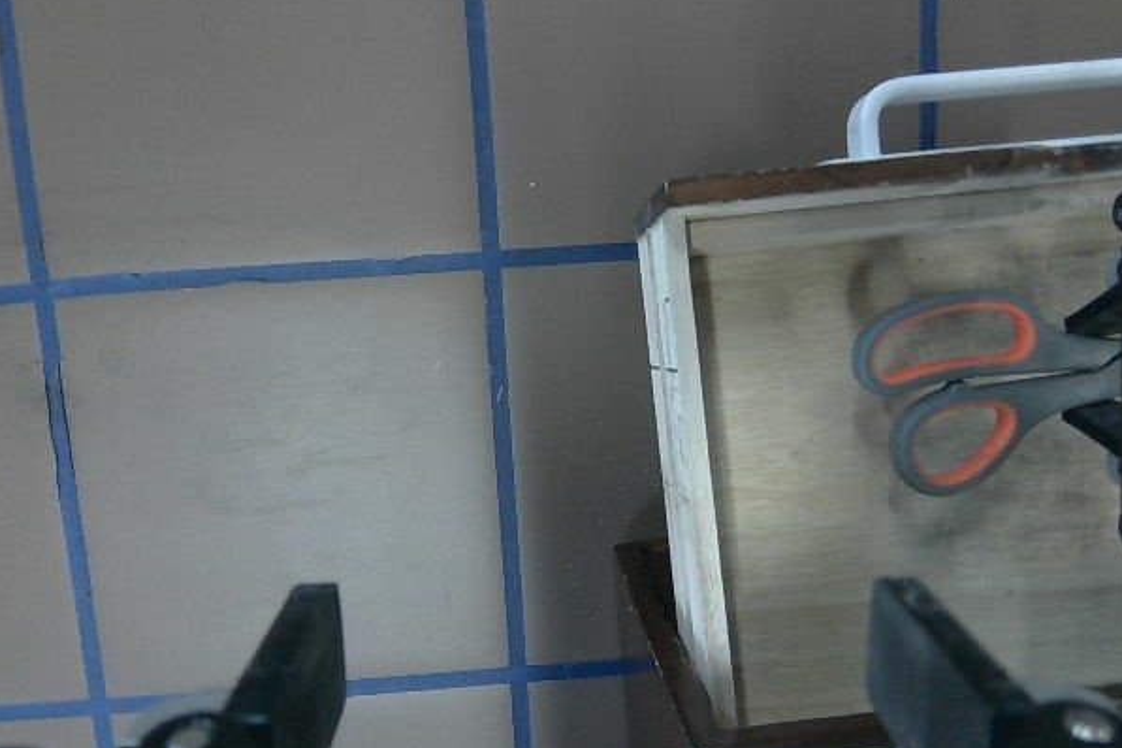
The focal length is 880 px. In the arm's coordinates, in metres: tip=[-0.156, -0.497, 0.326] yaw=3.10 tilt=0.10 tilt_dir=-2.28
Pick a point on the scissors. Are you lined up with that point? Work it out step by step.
Scissors: pixel (1073, 368)
Where the gripper would land: (541, 371)
Offset right in the image ≈ 0.210 m
Offset up in the image ≈ 0.014 m
Image right, in the arm's axes = (cos(yaw), sin(yaw)) = (cos(3.10), sin(3.10)) = (-0.999, 0.042)
Image up, in the arm's axes = (-sin(yaw), cos(yaw)) = (-0.042, -0.999)
Move = offset right × image right + offset up × image up = 0.210 × (-0.999, 0.042) + 0.014 × (-0.042, -0.999) = (-0.210, -0.005) m
Goal = tip + move = (-0.156, -0.497) + (-0.210, -0.005) = (-0.366, -0.502) m
Length of the move = √((-0.210)² + (-0.005)²) = 0.210 m
Lined up (within 0.02 m)? 0.210 ≥ 0.02, so no
